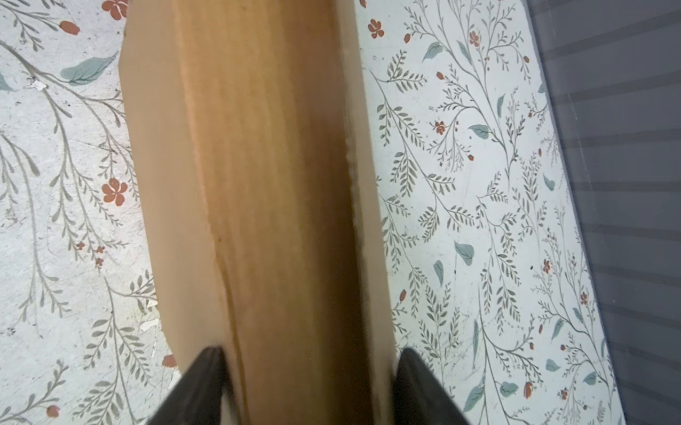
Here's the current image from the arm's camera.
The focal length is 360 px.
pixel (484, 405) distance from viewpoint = 0.398 m
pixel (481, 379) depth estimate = 0.393 m
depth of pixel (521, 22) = 0.419 m
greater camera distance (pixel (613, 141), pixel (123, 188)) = Pixel (613, 141)
